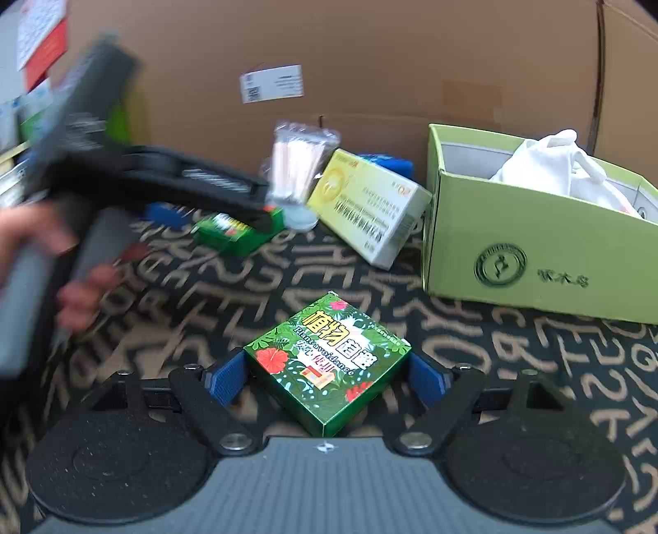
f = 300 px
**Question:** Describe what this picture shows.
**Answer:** A black and grey gripper with blue pads is around a small green floral box on a black patterned cloth, with a tissue box, other small packages and a hand holding a second gripper-like device nearby.

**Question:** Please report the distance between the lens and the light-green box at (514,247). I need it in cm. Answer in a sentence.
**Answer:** The distance between the lens and the light-green box at (514,247) is 15.9 cm.

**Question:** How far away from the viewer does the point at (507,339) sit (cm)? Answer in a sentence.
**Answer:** The point at (507,339) has a depth from the camera of 16.5 cm.

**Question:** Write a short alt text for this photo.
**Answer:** Gripper jaws around a small green box on a cloth printed with letters.

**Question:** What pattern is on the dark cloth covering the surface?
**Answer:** It is covered in tan or beige letters on a black background.

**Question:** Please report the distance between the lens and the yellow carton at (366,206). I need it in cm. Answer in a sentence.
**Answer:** Measured from the camera, the yellow carton at (366,206) is 23.2 cm away.

